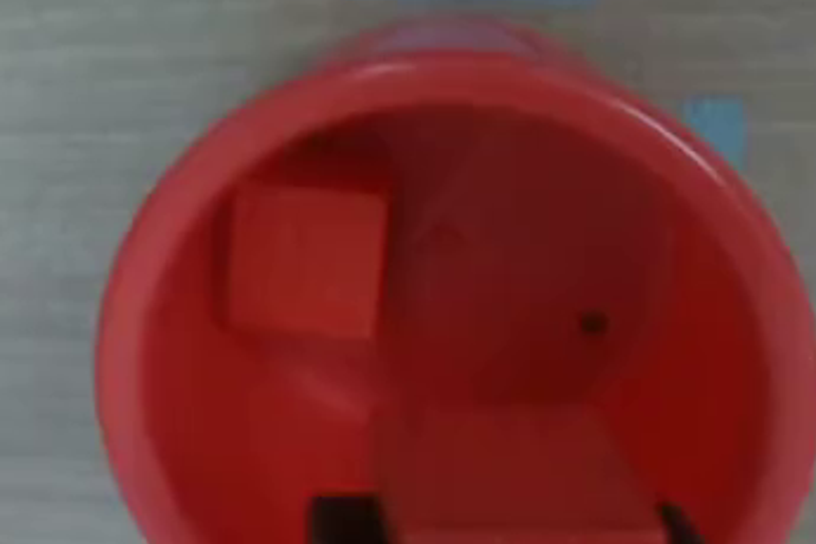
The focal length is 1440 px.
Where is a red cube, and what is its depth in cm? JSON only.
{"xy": [516, 533], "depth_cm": 13.5}
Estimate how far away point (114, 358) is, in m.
0.200
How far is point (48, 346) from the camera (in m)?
0.283
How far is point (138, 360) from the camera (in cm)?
20.0
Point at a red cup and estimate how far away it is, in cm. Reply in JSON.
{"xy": [162, 457], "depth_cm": 20.6}
